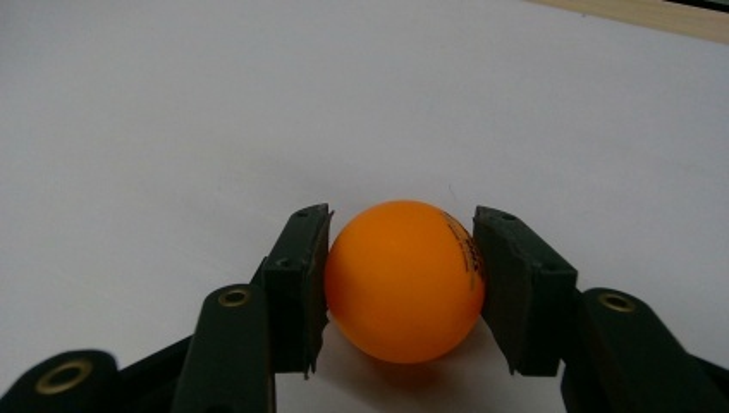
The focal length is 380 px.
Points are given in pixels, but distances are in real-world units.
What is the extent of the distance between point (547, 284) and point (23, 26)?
277 mm

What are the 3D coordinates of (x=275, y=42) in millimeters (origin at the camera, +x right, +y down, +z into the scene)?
(-45, -84, 190)

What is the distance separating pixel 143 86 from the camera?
17.1cm

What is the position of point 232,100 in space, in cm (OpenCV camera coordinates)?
(-5.8, -4.7, 16.5)

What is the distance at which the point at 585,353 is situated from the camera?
0.062 m

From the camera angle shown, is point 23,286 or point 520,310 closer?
point 520,310

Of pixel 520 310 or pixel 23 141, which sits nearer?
pixel 520 310

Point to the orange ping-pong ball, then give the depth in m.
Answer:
(401,283), 0.071 m

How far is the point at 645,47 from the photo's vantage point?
0.606 ft

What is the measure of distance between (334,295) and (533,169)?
0.099 metres

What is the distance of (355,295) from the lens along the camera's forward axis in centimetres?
7.4

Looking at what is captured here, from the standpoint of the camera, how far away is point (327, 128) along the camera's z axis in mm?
155

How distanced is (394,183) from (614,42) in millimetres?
146

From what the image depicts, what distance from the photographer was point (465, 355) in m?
0.105

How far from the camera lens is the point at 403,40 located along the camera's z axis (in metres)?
0.189

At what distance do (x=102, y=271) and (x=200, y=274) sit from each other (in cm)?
3.2

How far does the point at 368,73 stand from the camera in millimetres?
174

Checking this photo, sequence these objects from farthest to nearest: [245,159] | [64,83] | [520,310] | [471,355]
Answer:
[64,83]
[245,159]
[471,355]
[520,310]
